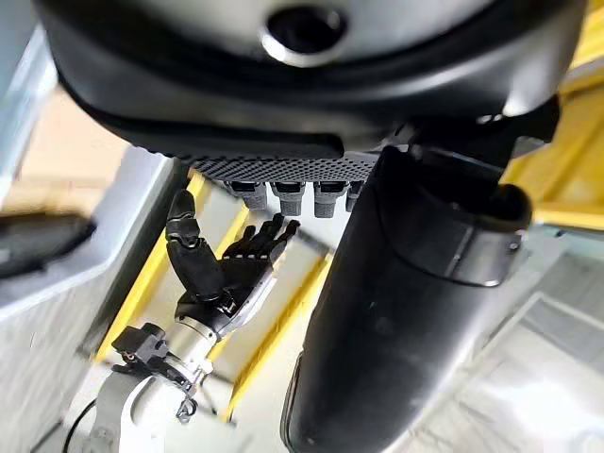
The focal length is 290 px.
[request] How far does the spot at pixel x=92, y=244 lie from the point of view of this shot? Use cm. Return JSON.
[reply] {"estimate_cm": 70.2}
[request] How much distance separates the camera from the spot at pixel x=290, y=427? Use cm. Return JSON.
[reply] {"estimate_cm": 11.7}
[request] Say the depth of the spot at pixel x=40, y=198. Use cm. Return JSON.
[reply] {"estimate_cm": 52.6}
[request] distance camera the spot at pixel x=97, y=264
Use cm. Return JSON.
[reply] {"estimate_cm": 67.4}
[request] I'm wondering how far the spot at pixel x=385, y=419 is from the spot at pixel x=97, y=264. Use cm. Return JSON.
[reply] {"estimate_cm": 79.4}
